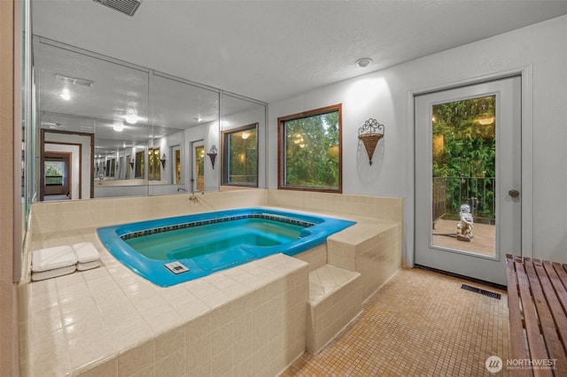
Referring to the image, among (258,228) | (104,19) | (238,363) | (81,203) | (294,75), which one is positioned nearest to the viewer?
(238,363)

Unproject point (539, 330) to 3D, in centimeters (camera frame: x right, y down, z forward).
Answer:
(112, 62, 104)

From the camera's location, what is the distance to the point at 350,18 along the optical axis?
6.70 feet

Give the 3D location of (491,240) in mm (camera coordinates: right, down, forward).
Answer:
(2079, 519, 2387)

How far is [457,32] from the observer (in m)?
2.22

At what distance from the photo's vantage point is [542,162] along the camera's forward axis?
208 cm

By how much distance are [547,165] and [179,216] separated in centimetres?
390

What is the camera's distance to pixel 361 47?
2480 millimetres

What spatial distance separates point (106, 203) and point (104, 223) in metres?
0.23

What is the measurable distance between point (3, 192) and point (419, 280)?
9.80 ft

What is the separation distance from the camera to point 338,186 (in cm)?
349

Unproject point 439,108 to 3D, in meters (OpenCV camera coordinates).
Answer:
(1.74, -0.89, 2.66)

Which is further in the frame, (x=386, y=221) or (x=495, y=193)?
(x=386, y=221)

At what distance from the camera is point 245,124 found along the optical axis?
455cm

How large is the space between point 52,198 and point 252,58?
2.60 m

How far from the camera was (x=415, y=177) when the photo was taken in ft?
9.26

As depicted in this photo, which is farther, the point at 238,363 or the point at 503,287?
the point at 503,287

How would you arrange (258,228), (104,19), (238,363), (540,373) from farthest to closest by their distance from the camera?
1. (258,228)
2. (104,19)
3. (238,363)
4. (540,373)

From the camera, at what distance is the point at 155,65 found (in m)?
2.91

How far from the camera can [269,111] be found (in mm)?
4438

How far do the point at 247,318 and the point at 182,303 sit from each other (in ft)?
1.04

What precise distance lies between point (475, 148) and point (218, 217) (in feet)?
10.8
